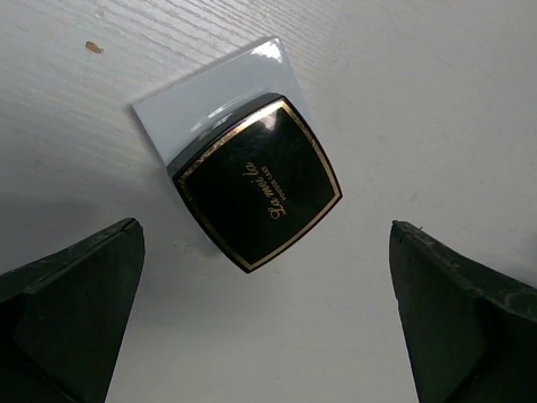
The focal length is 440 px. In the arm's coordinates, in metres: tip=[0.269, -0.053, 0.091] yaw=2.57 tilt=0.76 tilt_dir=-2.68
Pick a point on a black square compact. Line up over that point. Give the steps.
Black square compact: at (257, 184)
Where the gripper would land: (219, 193)
Error right in the image ≈ 0.017 m
Error up in the image ≈ 0.003 m
Image right, in the arm's axes = (cos(yaw), sin(yaw)) = (cos(2.57), sin(2.57)) = (-0.841, 0.541)
Image up, in the arm's axes = (-sin(yaw), cos(yaw)) = (-0.541, -0.841)
Move = error right × image right + error up × image up = 0.017 × (-0.841, 0.541) + 0.003 × (-0.541, -0.841) = (-0.016, 0.007) m
Target = tip + move = (0.269, -0.053) + (-0.016, 0.007) = (0.253, -0.046) m
Length of the move = √((-0.016)² + 0.007²) = 0.017 m
Lined up to begin with (within 0.02 m)? 0.017 < 0.02, so yes
